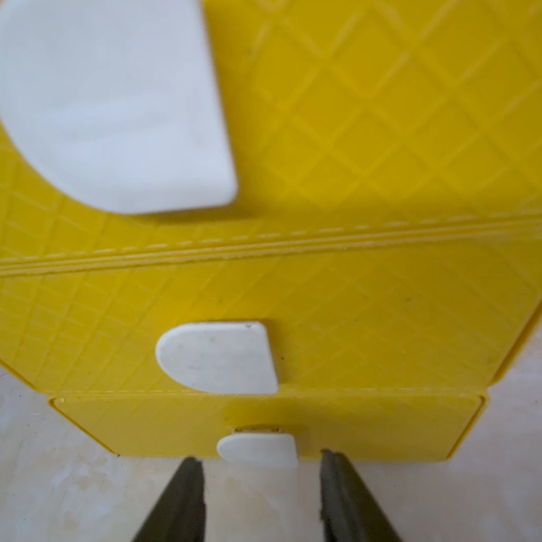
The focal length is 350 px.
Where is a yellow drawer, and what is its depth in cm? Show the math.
Position in the image: (382, 428)
Edge pixels: (84, 430), (471, 426)
Span in pixels = sqrt((471 - 84)**2 + (430 - 426)**2) = 387 px
Actual span ~ 18.3 cm
Distance from the camera = focal length * actual span / span in pixels = 350 * 18.3 / 387 = 16.6 cm
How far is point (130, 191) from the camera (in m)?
0.06
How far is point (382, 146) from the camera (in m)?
0.06
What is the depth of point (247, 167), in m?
0.07
